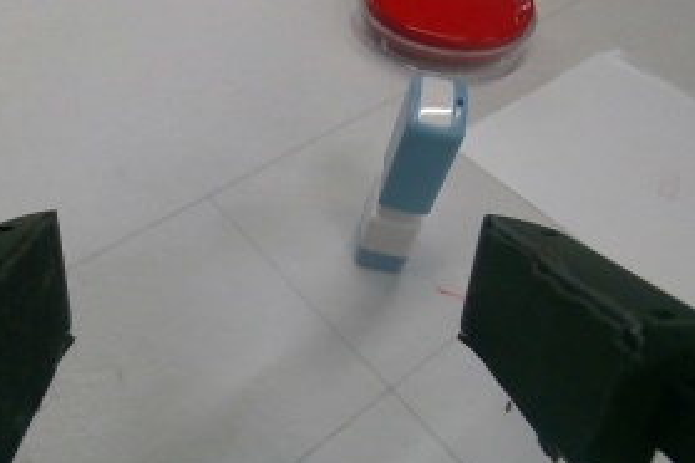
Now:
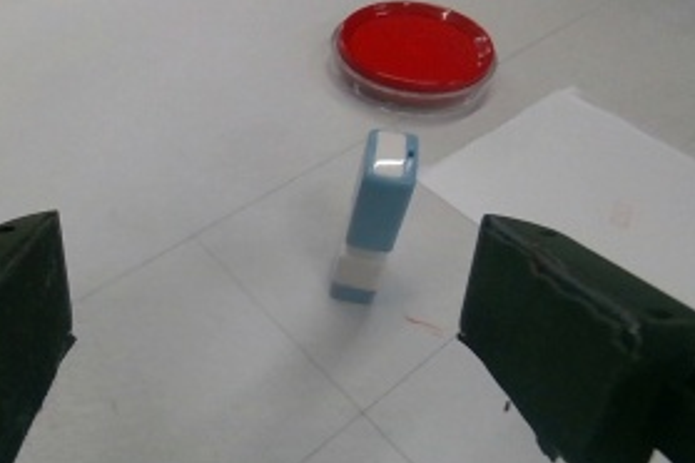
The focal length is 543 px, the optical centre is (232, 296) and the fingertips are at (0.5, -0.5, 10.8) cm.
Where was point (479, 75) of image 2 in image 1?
[518, 32]
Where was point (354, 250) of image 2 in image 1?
[388, 211]
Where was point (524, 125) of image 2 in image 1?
[564, 88]
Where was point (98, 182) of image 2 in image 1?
[105, 138]
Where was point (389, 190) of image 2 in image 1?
[434, 142]
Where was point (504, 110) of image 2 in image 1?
[543, 72]
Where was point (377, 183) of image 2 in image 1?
[421, 134]
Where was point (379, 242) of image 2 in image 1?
[417, 203]
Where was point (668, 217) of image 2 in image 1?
out of view
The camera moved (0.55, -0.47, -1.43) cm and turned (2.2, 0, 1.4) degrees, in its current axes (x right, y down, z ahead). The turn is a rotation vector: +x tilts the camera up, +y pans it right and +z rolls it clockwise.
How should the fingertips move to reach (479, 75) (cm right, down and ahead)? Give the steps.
Same point in image 1: (518, 32)
Lens distortion: small
With the camera's turn undone = (518, 32) rotated by (-2.2, 0, -1.4) degrees = (507, 51)
Shift in x = 507 − 479 = 28 px
Pixels from centre = 507 − 232 = 275 px
Depth = (focal length × move right − pixels from centre × move ahead) ÷ shift = (543 × 0.55 − 275 × (-1.43)) ÷ 28 = (298.65 − (-393.25)) ÷ 28 = 691.9 ÷ 28 = 24.7 cm
Right of the camera ≈ 11.4 cm
Down from the camera ≈ -10.2 cm
From the fingertips = (right, down, depth) − fingertips = (11.4, -10.2, 24.7) − (0.5, -0.5, 10.8) = (10.9, -9.7, 13.9) cm
Between the fingers? no
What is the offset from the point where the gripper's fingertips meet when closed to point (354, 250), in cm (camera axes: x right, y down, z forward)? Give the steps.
Same point in image 1: (388, 211)
Lens distortion: small
With the camera's turn undone = (388, 211) rotated by (-2.2, 0, -1.4) degrees = (385, 228)
Shift in x = 385 − 354 = 31 px
Pixels from centre = 385 − 232 = 153 px
Depth = (focal length × move right − pixels from centre × move ahead) ÷ shift = (543 × 0.55 − 153 × (-1.43)) ÷ 31 = (298.65 − (-218.79)) ÷ 31 = 517.44 ÷ 31 = 16.7 cm
Right of the camera = (x − centre x) × depth ÷ focal length = (354 − 232) × 16.7 ÷ 543 = 3.8 cm
Down from the camera = (y − centre y) × depth ÷ focal length = (250 − 296) × 16.7 ÷ 543 = -1.4 cm
From the fingertips = (right, down, depth) − fingertips = (3.8, -1.4, 16.7) − (0.5, -0.5, 10.8) = (3.3, -0.9, 5.9) cm
Between the fingers? no
